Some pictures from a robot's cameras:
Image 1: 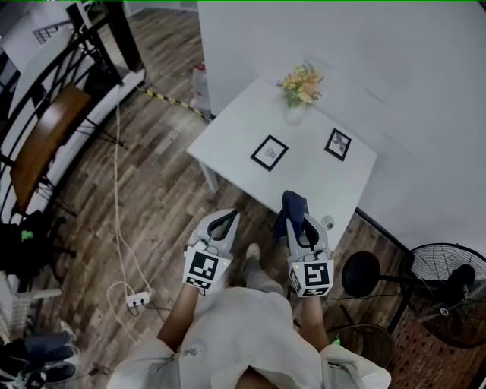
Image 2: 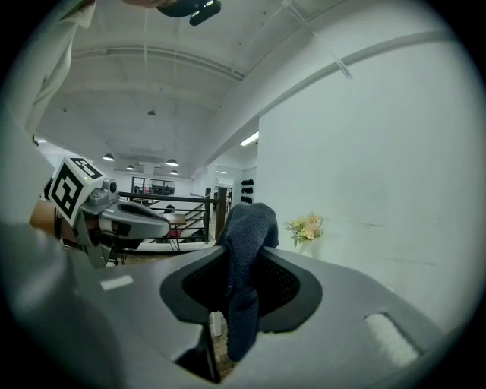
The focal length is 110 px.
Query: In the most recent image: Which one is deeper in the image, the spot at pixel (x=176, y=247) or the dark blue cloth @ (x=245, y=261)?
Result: The spot at pixel (x=176, y=247).
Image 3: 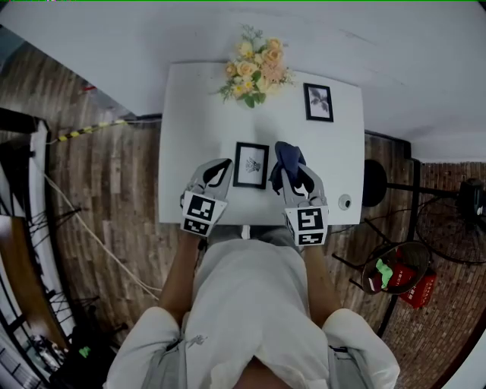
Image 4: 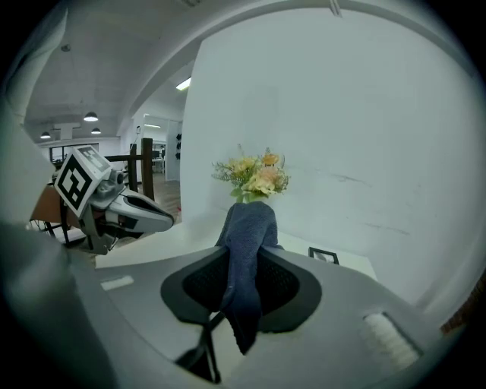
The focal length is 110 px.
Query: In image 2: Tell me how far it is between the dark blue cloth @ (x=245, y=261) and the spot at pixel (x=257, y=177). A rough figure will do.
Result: ~1.1 m.
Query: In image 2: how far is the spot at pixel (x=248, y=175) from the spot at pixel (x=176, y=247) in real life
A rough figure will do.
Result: ~3.7 m.
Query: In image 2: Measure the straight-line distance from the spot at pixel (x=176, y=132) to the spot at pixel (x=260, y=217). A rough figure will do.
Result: ~4.8 m.
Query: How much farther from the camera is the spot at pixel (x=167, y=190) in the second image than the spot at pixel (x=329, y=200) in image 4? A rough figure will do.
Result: 4.6 m.
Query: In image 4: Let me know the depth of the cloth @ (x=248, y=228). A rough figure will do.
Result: ~0.1 m.
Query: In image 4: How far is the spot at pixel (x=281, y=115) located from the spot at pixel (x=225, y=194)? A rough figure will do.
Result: ~0.5 m.
